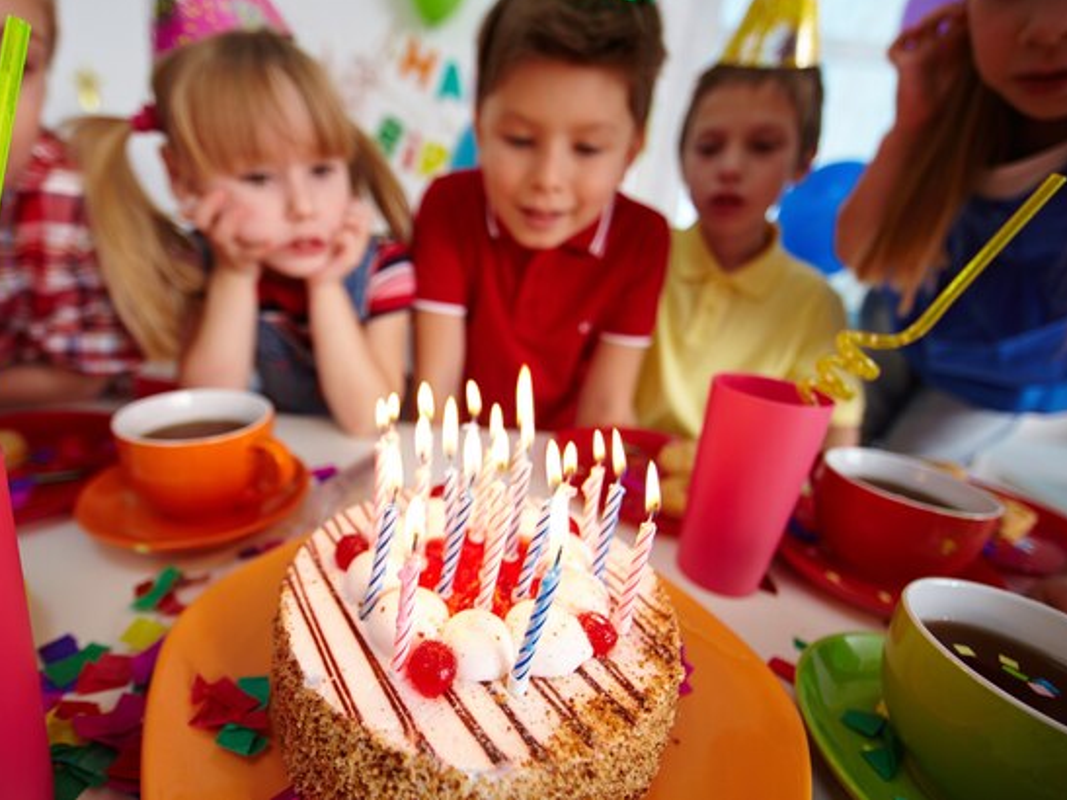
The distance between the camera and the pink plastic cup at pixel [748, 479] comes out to 350 millimeters.
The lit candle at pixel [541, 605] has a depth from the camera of 249 millimeters.
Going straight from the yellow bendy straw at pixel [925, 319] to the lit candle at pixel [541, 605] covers 224 millimeters.
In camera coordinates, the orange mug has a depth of 363 millimeters.
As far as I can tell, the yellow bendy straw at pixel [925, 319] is 323 millimeters from the camera.
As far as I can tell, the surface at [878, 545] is 360 millimeters from the camera.
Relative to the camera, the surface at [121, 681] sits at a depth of 284 millimeters.
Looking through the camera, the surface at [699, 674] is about 295 millimeters away.
